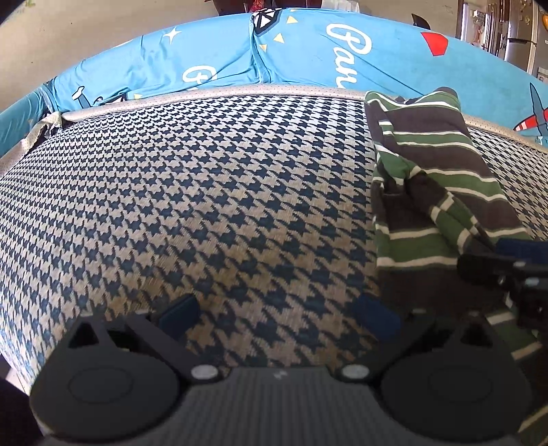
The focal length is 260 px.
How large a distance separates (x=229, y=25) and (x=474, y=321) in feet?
1.80

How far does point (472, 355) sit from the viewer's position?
0.177ft

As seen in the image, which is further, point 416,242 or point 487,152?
point 487,152

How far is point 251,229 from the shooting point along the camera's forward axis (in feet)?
0.64

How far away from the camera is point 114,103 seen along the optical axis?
0.45 metres

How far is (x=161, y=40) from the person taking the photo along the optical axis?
15.06 inches

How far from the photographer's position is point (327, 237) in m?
0.19

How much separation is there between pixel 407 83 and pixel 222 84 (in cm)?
34.9

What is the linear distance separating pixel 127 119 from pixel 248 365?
0.49 m

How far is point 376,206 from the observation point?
0.20 metres

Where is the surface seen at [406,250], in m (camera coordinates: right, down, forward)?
(0.091, 0.010, 0.169)

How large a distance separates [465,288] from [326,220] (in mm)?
121

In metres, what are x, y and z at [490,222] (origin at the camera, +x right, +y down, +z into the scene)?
(0.196, -0.013, 0.177)

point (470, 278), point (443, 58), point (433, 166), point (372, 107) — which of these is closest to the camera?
point (470, 278)

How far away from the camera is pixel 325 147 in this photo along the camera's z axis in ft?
0.90

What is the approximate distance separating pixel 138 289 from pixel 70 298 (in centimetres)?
7.1

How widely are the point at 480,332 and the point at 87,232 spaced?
301 millimetres

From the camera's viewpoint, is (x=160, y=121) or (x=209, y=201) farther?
(x=160, y=121)

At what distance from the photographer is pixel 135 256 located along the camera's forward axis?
0.18 meters

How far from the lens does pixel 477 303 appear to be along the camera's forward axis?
130 millimetres

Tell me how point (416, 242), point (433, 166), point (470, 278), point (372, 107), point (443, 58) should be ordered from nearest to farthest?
point (470, 278), point (416, 242), point (433, 166), point (372, 107), point (443, 58)

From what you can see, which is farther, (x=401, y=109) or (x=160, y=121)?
(x=160, y=121)

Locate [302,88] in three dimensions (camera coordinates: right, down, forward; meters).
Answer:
(0.040, -0.256, 0.388)
